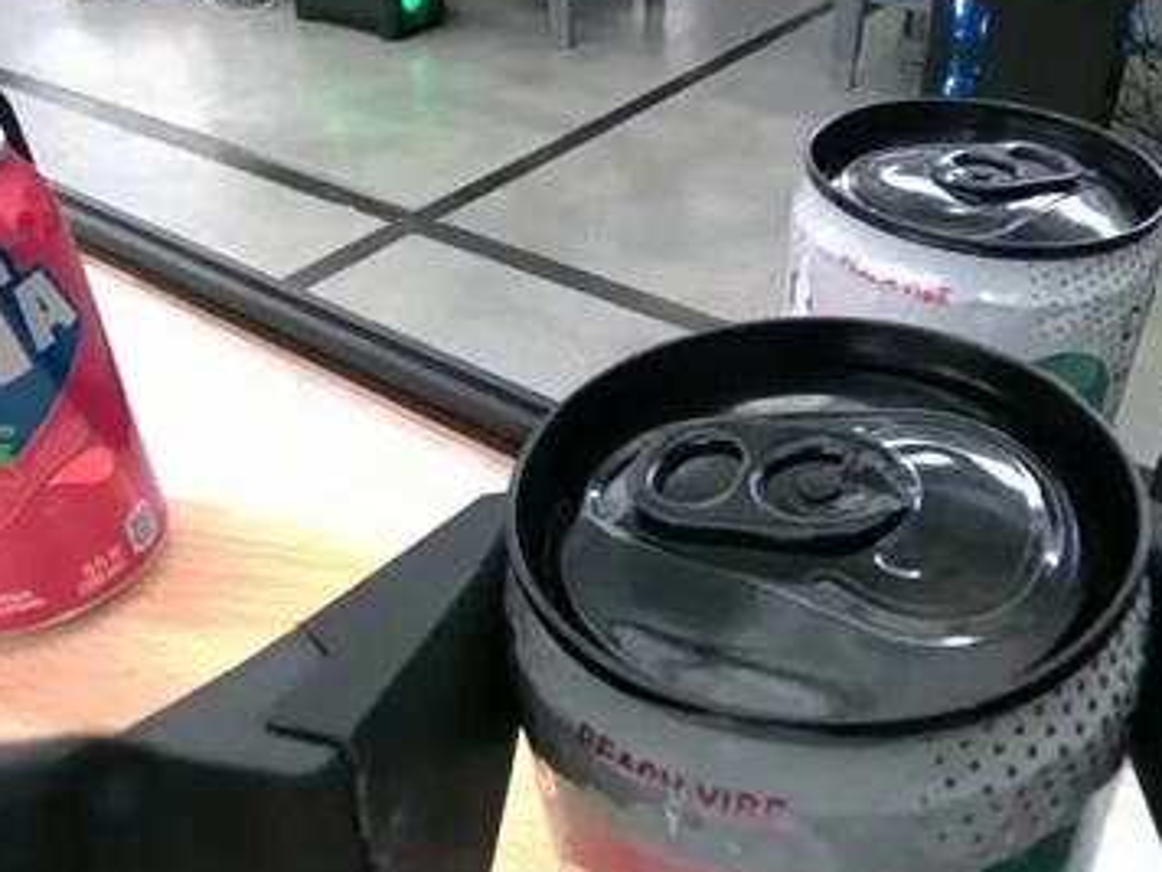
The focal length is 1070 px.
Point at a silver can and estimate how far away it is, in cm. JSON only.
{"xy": [827, 596], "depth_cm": 8.8}
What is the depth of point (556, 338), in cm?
207.6
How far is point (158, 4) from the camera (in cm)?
376.9
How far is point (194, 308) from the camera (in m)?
0.499
